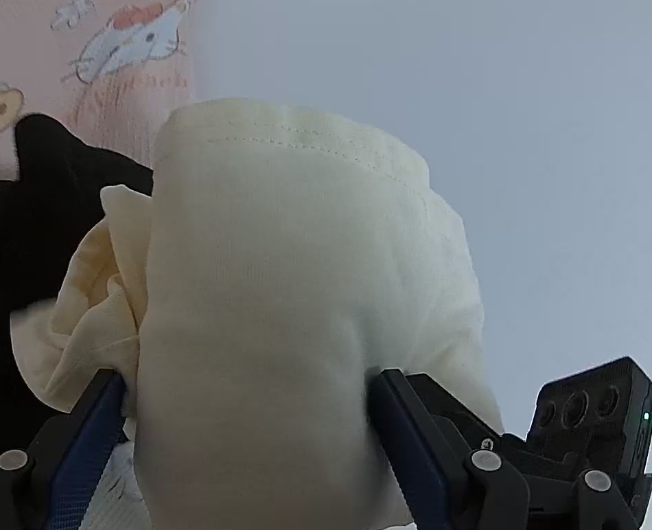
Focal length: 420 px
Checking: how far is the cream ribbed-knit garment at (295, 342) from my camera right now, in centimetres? 11
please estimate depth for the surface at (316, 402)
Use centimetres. 11
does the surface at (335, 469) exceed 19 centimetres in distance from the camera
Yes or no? no
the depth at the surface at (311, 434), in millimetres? 105
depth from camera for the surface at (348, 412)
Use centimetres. 11
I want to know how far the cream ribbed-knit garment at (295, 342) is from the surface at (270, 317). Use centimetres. 1
